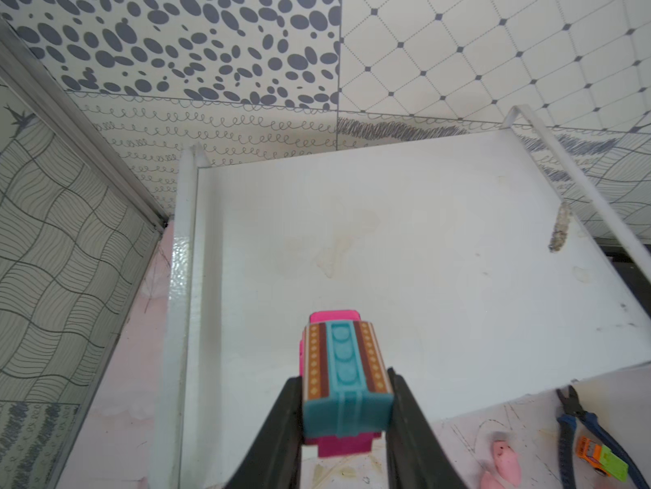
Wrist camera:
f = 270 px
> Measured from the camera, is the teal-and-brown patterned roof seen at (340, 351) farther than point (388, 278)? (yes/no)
no
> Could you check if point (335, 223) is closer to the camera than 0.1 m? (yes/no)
no
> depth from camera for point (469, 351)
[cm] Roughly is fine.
approx. 16 cm
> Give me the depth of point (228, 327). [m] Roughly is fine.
approx. 0.17 m
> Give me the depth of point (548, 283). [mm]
approx. 179 mm
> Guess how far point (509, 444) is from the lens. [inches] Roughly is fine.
approx. 16 in
